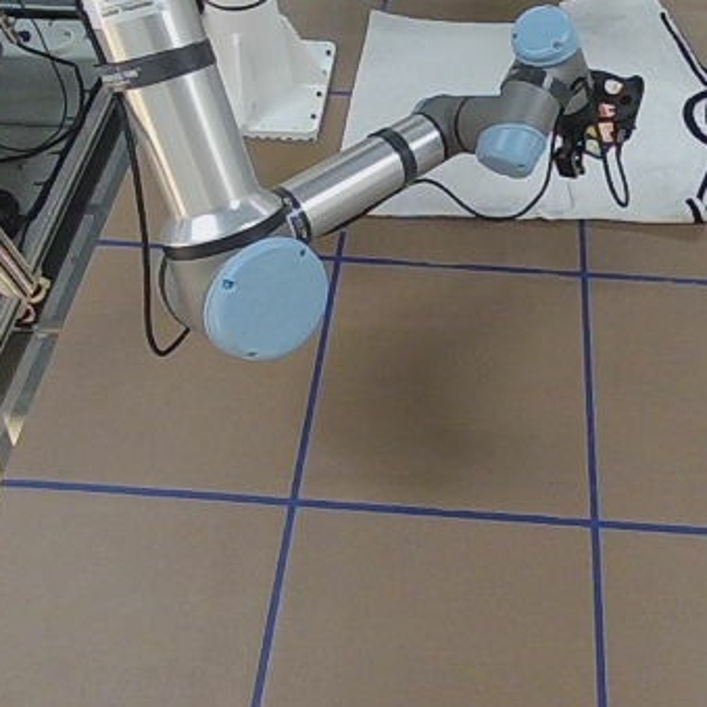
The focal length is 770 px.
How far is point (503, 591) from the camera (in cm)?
95.9
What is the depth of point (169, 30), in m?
0.615
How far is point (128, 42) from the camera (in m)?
0.613
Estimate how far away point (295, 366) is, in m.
1.140
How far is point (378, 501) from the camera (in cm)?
102.6
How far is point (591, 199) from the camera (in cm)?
131.3
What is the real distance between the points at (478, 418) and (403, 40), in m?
0.847
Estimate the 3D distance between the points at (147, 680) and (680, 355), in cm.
82.8
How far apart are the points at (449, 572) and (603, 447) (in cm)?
27.3
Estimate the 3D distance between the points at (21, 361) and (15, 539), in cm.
125.8
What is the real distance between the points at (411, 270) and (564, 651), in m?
0.598
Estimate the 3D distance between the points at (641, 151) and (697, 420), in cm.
53.0
